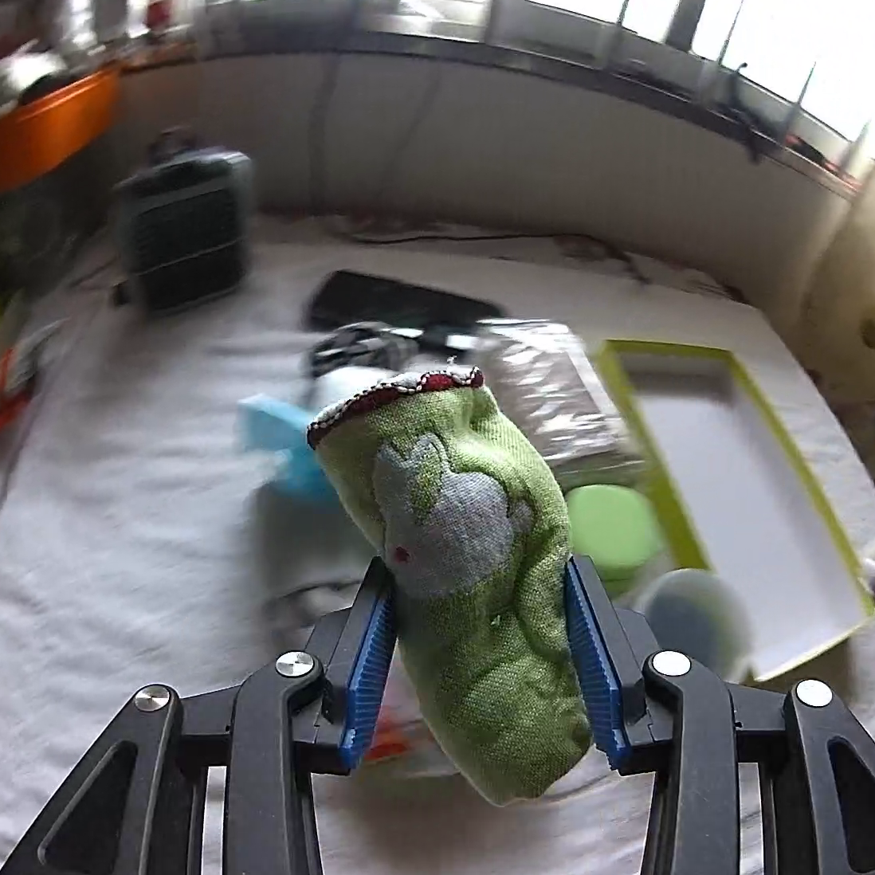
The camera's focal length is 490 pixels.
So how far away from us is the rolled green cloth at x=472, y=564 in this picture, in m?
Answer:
0.103 m.
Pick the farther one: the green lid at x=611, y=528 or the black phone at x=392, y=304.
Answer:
The black phone.
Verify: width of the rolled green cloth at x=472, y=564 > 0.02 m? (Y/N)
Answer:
Y.
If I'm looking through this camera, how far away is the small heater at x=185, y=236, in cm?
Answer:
30.4 cm.
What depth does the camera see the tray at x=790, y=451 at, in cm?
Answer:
35.2 cm.
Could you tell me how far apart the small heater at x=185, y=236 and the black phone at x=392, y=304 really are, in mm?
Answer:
183 mm.
